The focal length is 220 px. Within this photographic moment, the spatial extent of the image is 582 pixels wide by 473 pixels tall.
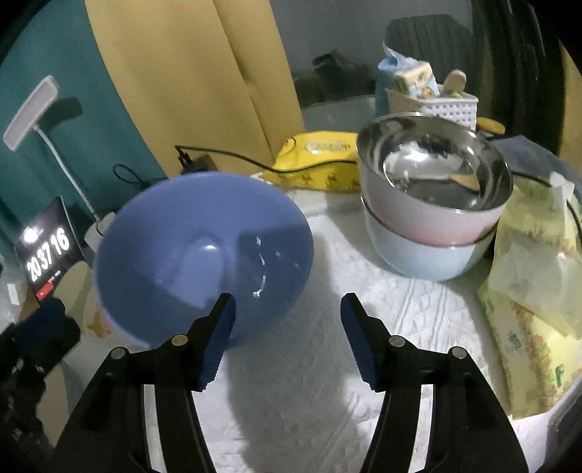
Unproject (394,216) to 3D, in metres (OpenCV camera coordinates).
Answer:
(0.061, -0.012, 0.120)

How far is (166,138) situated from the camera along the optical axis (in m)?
0.25

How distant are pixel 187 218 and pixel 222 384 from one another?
0.497 ft

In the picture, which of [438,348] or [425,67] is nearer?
[438,348]

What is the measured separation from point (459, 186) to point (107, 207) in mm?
490

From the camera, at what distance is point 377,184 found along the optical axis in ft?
0.39

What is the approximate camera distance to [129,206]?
15.9 cm

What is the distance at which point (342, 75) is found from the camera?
0.42 metres

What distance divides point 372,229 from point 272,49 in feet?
0.76

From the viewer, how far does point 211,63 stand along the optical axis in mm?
191

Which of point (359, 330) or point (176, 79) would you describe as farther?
point (176, 79)

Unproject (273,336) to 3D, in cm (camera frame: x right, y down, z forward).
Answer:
(-1.2, 8.2, 17.3)

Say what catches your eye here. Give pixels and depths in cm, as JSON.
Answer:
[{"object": "steel bowl", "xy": [433, 167], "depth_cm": 14.1}, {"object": "yellow pack", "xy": [320, 160], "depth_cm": 23.3}, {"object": "white basket", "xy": [437, 102], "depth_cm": 16.4}]

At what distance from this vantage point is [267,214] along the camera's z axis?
0.617 ft

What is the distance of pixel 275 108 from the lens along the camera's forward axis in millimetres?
254

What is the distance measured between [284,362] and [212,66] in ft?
1.02

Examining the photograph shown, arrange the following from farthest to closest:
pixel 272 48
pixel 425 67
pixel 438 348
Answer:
1. pixel 272 48
2. pixel 425 67
3. pixel 438 348

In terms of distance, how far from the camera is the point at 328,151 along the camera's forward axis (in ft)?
0.78
